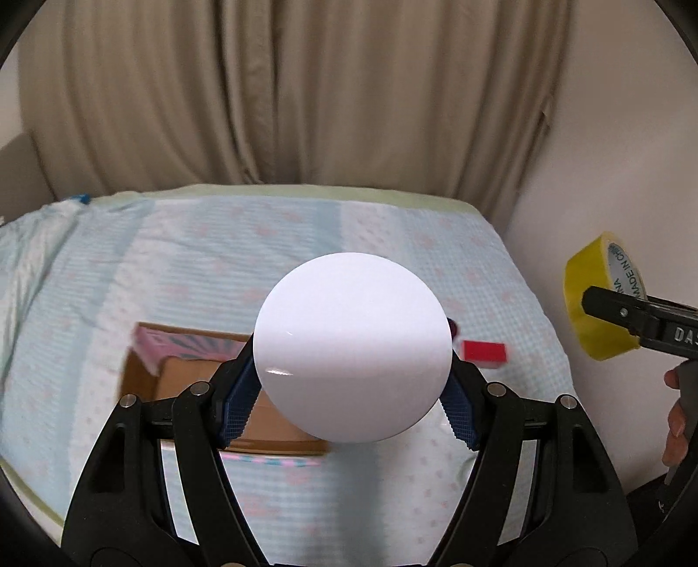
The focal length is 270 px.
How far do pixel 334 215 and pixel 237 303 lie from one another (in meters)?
0.388

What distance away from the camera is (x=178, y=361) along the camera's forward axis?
0.410 m

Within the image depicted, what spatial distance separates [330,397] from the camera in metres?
0.077

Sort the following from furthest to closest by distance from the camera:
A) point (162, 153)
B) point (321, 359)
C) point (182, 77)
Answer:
point (162, 153), point (182, 77), point (321, 359)

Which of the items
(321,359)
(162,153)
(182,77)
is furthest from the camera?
(162,153)

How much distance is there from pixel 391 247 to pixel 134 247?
0.773m

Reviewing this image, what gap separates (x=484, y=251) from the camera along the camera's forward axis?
75.2 centimetres

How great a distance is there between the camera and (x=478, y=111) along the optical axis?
637 millimetres

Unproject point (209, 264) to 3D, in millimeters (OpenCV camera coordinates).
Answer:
(-349, -24, 617)

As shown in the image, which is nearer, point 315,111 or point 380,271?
point 380,271

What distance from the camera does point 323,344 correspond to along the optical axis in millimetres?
83

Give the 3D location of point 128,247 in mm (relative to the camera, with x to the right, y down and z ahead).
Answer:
(-679, -79, 623)

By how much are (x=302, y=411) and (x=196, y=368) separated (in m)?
0.441

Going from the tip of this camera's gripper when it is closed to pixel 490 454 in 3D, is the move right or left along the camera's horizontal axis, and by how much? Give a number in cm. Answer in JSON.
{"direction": "right", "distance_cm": 3.6}

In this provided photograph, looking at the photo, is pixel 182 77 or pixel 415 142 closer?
pixel 182 77

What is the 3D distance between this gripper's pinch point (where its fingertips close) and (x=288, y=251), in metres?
0.568

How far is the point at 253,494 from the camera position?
298mm

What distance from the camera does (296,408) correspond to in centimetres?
7.7

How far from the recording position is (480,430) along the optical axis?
0.202 feet

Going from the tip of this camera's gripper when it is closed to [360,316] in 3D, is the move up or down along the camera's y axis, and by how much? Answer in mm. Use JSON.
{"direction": "up", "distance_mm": 21}

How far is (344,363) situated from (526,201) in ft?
3.310

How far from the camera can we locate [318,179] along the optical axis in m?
0.828

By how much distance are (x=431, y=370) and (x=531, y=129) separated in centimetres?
93.7

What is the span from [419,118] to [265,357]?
78.3 cm

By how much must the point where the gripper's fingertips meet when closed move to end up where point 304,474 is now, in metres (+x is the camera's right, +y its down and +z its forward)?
(-0.069, 0.287, 0.207)

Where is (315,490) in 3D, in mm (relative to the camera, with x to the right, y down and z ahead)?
(-52, 342, 320)
